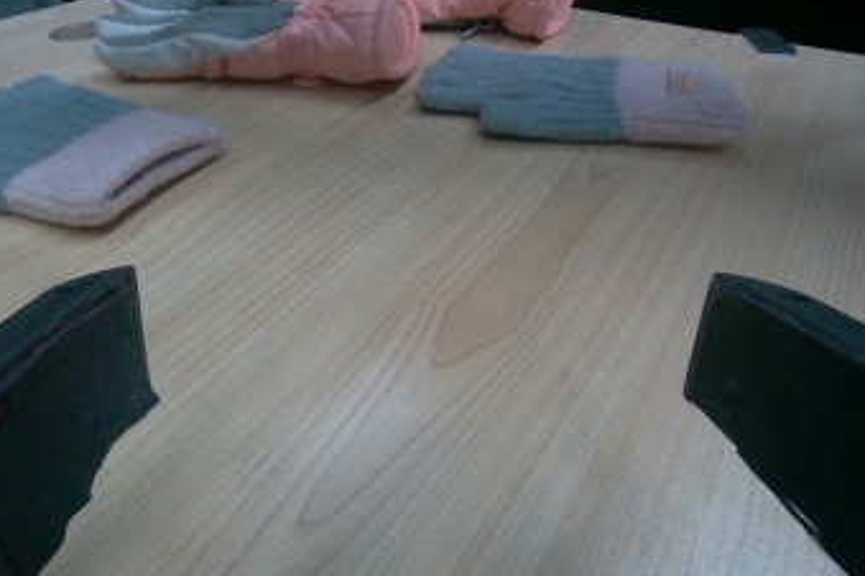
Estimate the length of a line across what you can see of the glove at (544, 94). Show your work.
Real size ≈ 15.2 cm
Opposite edges: (420, 84), (743, 112)
Size in the image = √((743 − 420)² + (112 − 84)²) = 324 px
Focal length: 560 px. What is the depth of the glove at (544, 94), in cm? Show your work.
Depth = focal length × real size ÷ size in the image = 560 × 15.2 ÷ 324 = 26.3 cm
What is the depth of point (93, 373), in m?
0.078
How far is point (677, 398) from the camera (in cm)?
15.2
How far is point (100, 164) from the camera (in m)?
0.224
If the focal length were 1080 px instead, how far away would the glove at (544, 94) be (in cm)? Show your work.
Depth = focal length × real size ÷ size in the image = 1080 × 15.2 ÷ 324 = 50.7 cm
